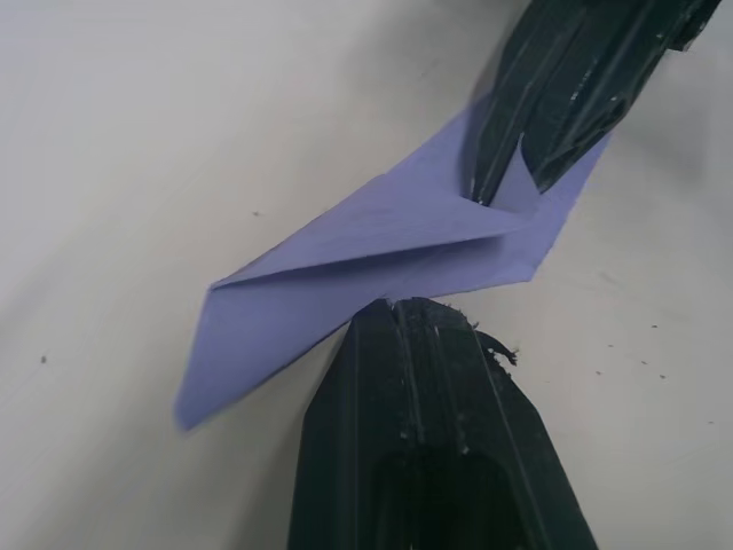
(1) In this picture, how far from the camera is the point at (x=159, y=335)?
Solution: roughly 9.4 cm
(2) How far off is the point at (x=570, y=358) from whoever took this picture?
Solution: roughly 10.0 cm
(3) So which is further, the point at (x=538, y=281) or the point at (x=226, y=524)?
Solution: the point at (x=538, y=281)
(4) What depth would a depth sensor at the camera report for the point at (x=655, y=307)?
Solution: roughly 10.8 cm
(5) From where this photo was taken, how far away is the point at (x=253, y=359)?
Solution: roughly 9.1 cm
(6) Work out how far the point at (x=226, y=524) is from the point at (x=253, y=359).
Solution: roughly 3.0 cm
